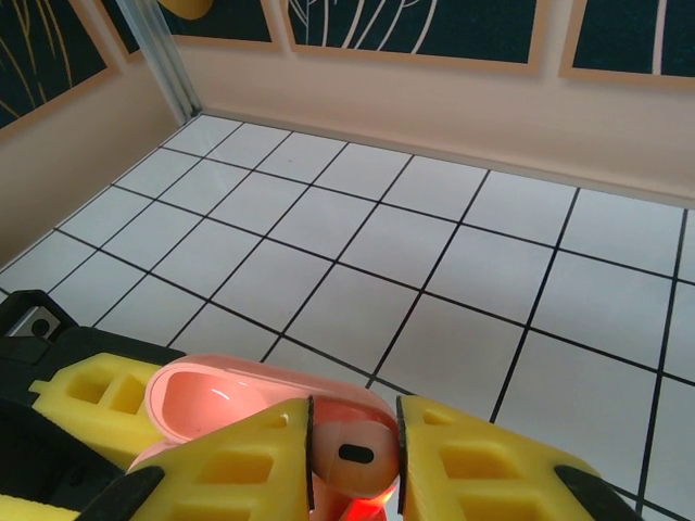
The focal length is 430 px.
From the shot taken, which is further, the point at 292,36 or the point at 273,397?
the point at 292,36

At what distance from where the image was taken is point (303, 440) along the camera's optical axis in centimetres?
7.2

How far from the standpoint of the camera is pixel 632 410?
31.3 centimetres

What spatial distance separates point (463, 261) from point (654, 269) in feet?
0.557

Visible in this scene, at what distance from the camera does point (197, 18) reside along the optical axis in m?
0.644

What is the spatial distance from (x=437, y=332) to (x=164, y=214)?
39.3 centimetres

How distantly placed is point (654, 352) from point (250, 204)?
45.0cm

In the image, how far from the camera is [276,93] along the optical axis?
66.9cm

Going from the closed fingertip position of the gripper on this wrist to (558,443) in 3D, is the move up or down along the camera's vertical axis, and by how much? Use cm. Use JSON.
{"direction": "down", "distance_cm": 9.5}

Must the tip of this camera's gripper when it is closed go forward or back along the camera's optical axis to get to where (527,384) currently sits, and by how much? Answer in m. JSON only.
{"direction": "forward", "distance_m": 0.246}

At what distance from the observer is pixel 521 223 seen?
17.78 inches

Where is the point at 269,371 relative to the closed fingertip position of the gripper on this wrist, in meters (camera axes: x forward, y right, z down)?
(0.004, -0.020, -0.010)

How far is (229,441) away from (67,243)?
60.5 cm

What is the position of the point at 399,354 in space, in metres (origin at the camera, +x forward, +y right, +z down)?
(0.375, 0.045, 0.078)

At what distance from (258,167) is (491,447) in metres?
0.577

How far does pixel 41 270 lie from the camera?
534 millimetres

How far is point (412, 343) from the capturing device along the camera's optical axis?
1.249 ft

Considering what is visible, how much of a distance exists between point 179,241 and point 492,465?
1.685ft

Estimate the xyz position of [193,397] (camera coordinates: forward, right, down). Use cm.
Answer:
(9.9, -3.6, 3.1)

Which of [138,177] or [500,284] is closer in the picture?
[500,284]

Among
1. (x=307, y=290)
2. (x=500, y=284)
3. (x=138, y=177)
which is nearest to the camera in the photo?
(x=500, y=284)

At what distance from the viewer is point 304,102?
65.4 centimetres

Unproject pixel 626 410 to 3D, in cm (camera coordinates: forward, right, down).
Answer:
(31.4, 20.6, 10.8)

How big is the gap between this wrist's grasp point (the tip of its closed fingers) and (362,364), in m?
0.287

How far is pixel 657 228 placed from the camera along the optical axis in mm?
417

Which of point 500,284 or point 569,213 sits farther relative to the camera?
point 569,213

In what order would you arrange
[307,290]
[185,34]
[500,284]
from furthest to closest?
[185,34]
[307,290]
[500,284]
